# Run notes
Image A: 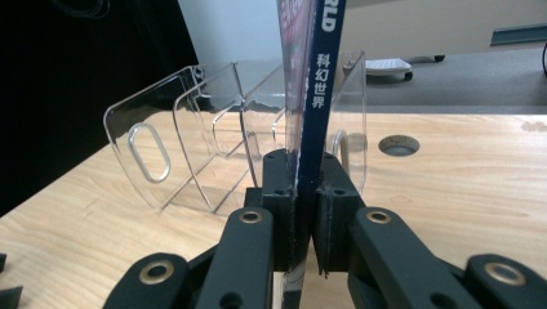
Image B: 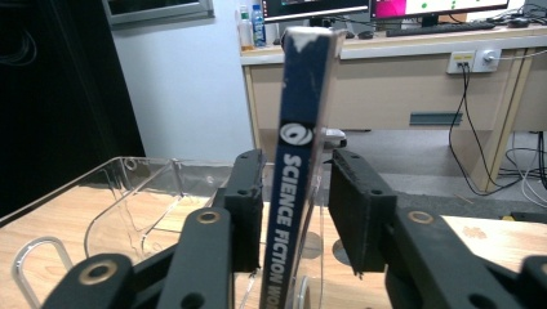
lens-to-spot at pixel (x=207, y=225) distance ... 7 cm
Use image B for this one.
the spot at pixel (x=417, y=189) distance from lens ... 145 cm
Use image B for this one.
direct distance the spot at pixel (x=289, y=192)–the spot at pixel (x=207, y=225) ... 2 cm
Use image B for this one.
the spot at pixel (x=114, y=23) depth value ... 151 cm
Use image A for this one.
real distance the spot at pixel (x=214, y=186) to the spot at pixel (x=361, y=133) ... 20 cm
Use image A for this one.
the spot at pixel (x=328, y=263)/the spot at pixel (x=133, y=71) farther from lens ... the spot at pixel (x=133, y=71)
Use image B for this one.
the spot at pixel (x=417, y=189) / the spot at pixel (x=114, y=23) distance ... 185 cm
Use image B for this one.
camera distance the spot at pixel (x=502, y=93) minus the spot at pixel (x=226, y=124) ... -47 cm
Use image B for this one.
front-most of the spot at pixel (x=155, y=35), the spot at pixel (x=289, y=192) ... the spot at pixel (x=289, y=192)
